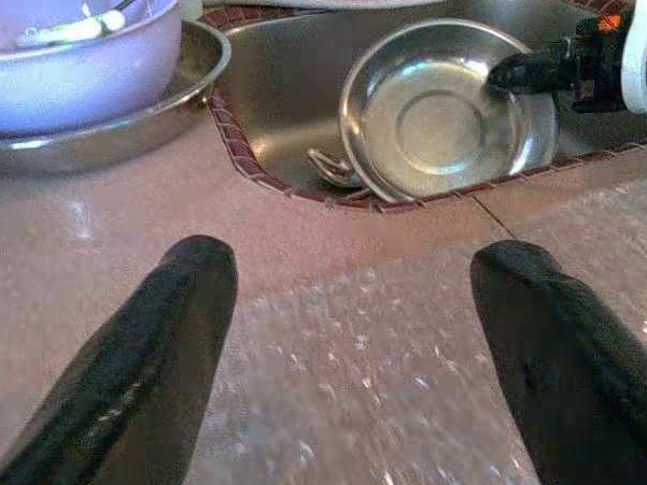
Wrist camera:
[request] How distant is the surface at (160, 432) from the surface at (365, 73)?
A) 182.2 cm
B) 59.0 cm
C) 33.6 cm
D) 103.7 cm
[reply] C)
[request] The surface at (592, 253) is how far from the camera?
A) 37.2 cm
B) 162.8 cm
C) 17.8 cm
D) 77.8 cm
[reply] C)
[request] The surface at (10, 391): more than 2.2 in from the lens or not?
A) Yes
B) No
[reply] A)
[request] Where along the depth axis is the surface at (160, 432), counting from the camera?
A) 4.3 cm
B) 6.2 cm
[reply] B)
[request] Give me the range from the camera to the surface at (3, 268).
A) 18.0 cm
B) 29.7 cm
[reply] A)
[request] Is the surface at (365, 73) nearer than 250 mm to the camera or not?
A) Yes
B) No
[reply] B)
